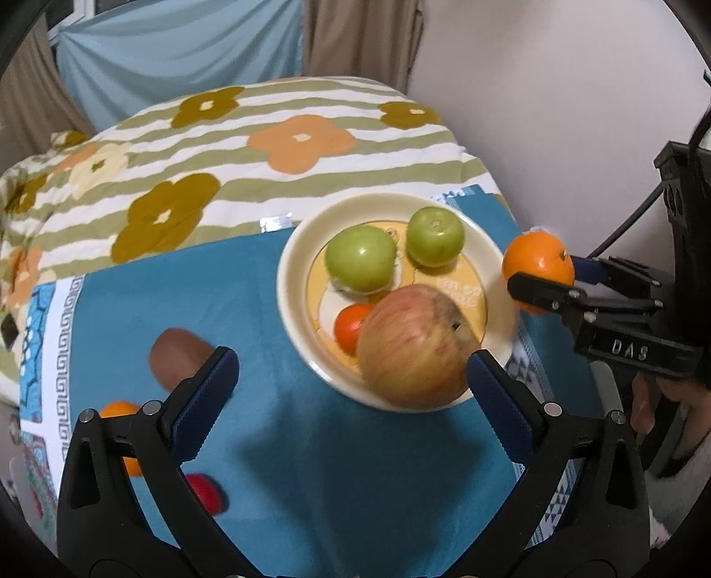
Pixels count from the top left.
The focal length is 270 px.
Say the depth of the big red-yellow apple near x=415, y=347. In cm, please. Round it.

Roughly 12 cm

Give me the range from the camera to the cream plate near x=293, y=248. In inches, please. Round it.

Roughly 8 in

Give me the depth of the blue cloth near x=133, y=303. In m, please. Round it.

Roughly 0.20 m

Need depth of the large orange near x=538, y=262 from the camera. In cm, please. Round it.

Roughly 15 cm

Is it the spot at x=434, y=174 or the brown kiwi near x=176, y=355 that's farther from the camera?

The spot at x=434, y=174

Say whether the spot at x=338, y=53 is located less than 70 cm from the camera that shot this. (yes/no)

No

